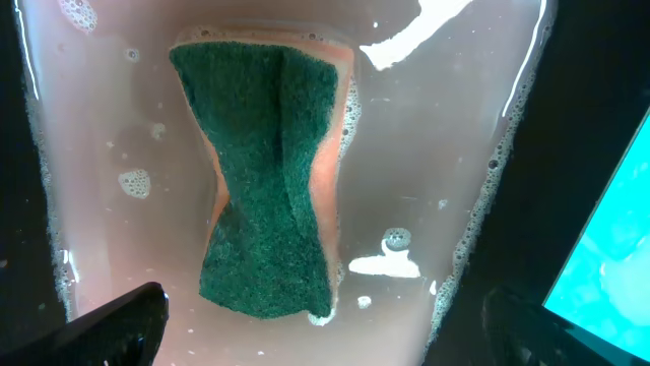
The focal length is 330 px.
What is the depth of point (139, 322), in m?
0.082
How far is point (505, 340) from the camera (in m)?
0.086
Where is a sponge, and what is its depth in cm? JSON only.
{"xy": [265, 80], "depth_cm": 8.8}
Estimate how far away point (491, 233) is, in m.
0.126
